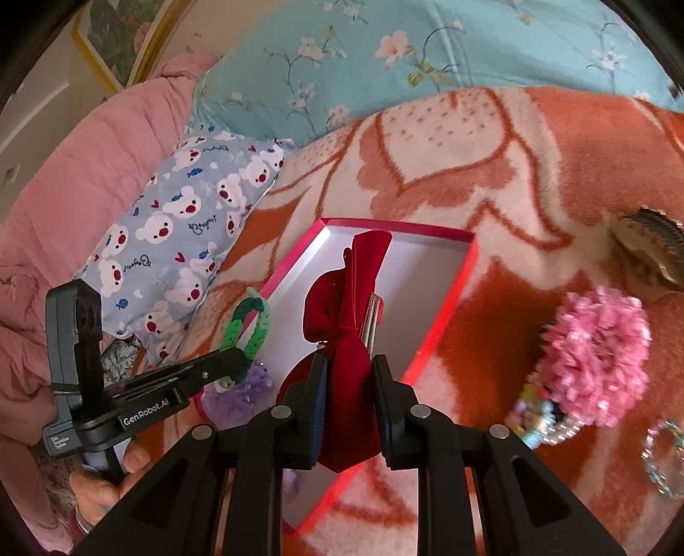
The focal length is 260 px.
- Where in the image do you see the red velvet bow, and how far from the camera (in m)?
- (349, 300), 0.14 meters
